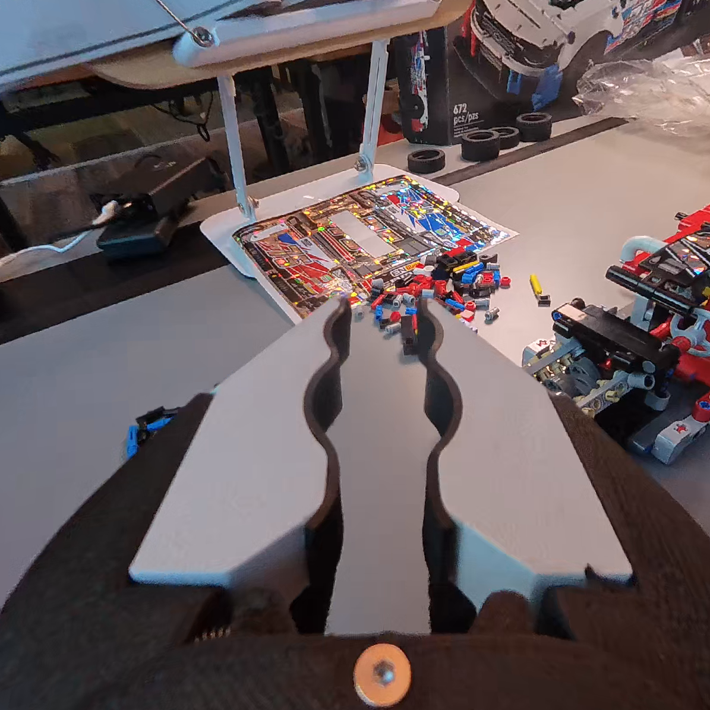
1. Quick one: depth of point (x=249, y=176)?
104.8 in from the camera.
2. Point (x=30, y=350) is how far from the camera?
Somewhere near 14.3 in.
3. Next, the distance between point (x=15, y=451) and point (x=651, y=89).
My estimate is 25.2 in.
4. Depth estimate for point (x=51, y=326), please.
It's 15.2 in away.
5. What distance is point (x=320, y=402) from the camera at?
The camera is 3.9 in from point (x=320, y=402).
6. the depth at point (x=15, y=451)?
Looks like 11.2 in.
